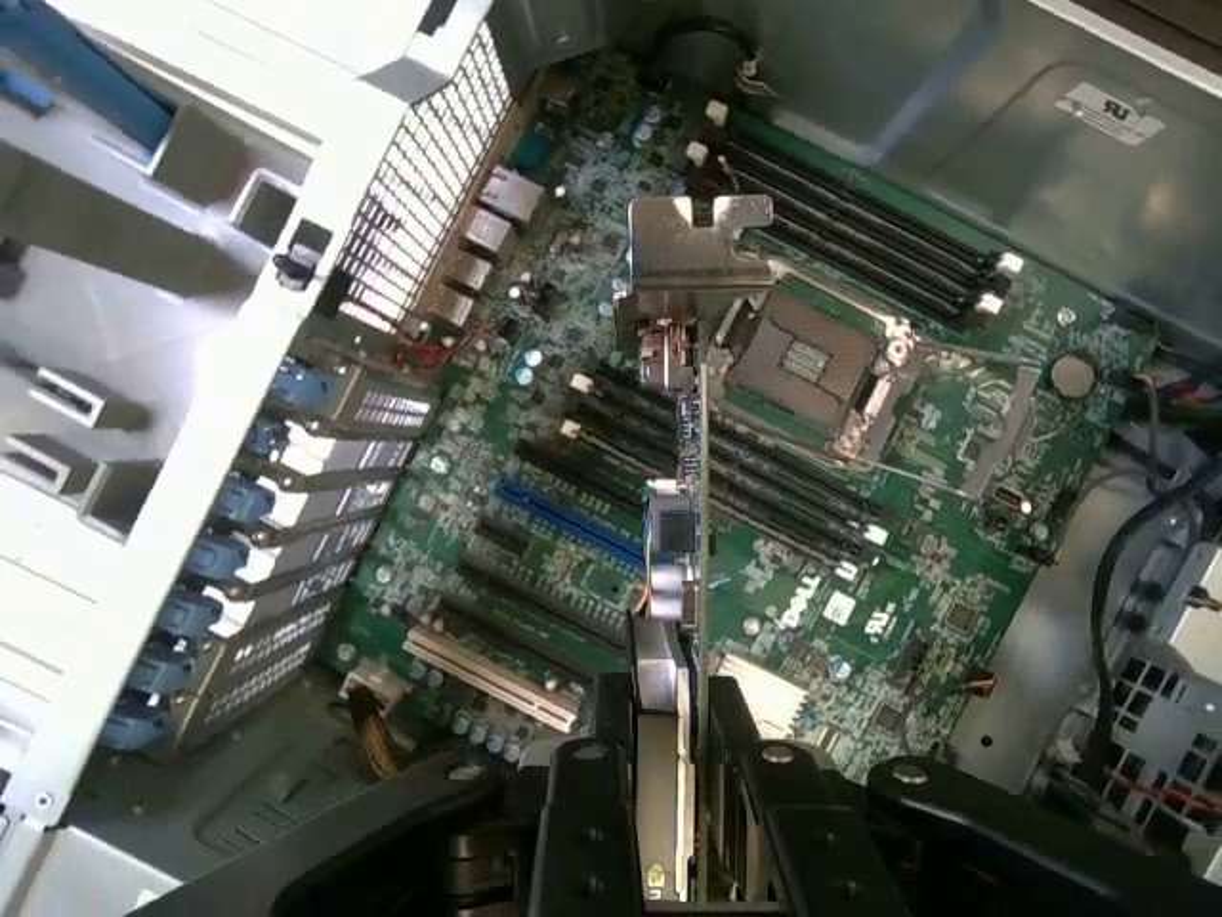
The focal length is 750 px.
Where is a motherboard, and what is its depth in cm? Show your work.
Location: (881, 549)
Edge pixels: (445, 366), (1021, 603)
Size in pixels = √((1021 - 445)² + (603 - 366)²) = 623 px
True size ≈ 28.9 cm
Distance from the camera = focal length · true size / size in pixels = 750 · 28.9 / 623 = 34.8 cm
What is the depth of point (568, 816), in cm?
8.8
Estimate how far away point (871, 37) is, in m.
0.262
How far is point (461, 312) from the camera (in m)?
0.334
